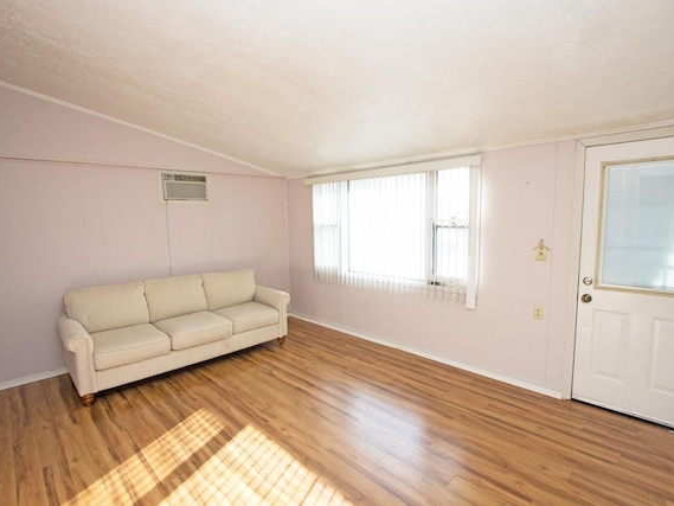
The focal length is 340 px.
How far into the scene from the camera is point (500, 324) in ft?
10.2

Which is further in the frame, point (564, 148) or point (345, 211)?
point (345, 211)

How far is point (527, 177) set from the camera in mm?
2866

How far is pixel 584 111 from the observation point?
2235 millimetres

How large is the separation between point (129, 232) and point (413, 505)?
11.9 ft

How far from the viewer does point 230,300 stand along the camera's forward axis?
411 centimetres

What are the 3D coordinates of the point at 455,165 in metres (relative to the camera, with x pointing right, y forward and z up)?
(1.10, 3.16, 0.81)

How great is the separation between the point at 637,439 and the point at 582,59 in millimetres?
2418

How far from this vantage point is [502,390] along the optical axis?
9.66 feet

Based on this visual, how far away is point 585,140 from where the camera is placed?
8.43 ft

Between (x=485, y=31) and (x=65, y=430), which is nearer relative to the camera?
(x=485, y=31)

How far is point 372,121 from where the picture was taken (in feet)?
9.17

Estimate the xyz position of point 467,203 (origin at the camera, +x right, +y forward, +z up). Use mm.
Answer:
(1233, 3223, 470)

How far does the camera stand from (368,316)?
423 centimetres

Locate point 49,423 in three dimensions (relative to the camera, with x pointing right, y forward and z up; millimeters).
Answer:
(-2147, 2538, -1273)

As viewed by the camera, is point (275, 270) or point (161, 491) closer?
point (161, 491)

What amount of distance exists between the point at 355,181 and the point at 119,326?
2948 mm

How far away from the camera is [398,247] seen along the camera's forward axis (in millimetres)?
3798

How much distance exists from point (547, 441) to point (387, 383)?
1268mm

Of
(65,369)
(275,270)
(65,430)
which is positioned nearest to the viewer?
(65,430)

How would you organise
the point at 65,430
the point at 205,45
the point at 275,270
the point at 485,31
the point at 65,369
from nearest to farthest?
1. the point at 485,31
2. the point at 205,45
3. the point at 65,430
4. the point at 65,369
5. the point at 275,270

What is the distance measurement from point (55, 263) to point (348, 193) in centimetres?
315

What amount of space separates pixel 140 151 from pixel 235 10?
2.55 m
